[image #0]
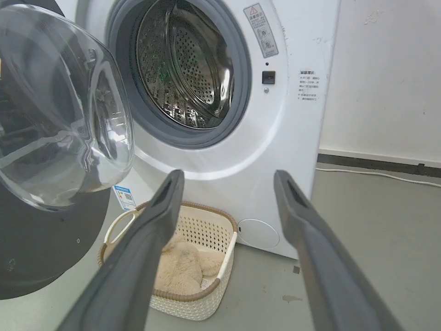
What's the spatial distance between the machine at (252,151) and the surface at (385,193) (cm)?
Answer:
64 cm
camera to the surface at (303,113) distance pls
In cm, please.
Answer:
38 cm
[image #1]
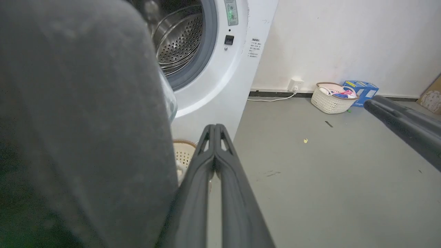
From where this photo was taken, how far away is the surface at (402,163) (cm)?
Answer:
91 cm
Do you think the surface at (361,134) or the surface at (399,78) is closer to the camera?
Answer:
The surface at (361,134)
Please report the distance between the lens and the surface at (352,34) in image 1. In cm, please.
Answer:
109 cm
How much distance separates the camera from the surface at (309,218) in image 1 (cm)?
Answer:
59 cm
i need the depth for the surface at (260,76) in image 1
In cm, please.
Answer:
114 cm
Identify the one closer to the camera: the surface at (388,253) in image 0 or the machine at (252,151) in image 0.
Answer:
The machine at (252,151) in image 0
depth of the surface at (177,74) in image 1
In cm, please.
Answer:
47 cm
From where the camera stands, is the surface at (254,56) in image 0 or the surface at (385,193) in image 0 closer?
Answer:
The surface at (254,56) in image 0
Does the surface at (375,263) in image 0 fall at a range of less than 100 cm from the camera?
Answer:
Yep
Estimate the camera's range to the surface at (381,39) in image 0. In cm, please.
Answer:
69 cm
